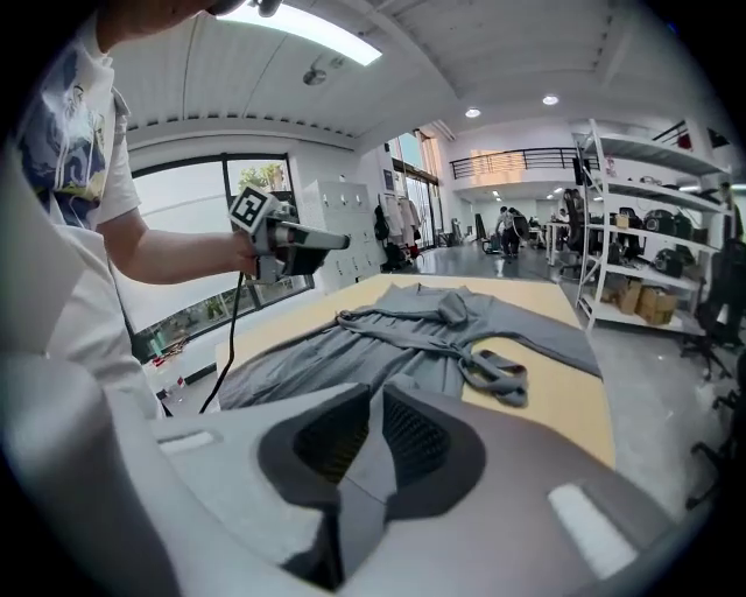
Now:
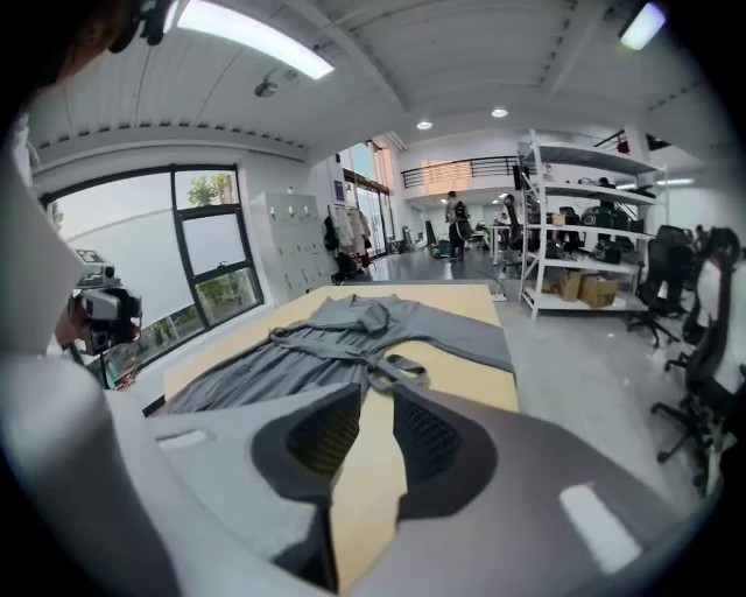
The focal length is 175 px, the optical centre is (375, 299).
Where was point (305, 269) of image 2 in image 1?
[356, 258]
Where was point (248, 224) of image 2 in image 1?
[301, 211]
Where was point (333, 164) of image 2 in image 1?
[383, 154]
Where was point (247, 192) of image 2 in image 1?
[299, 181]
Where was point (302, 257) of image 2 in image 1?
[353, 245]
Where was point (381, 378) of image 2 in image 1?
[475, 374]
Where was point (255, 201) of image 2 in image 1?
[308, 189]
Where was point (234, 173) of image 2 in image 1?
[285, 162]
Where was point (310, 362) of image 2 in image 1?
[387, 350]
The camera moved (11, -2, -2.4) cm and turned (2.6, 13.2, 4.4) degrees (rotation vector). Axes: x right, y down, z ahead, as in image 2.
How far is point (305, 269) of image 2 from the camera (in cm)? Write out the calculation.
In image 1: (356, 258)
Lens distortion: small
Corrected for the turn = (356, 258) rotated by (-2.6, -13.2, -4.4) degrees = (311, 268)
Disparity in x = 311 - 305 = 6 px, too small to triangulate
Estimated depth ≈ 241.3 cm
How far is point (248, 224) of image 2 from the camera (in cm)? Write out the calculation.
In image 1: (301, 211)
Lens distortion: too large to triangulate
Estimated depth ≈ 209.5 cm
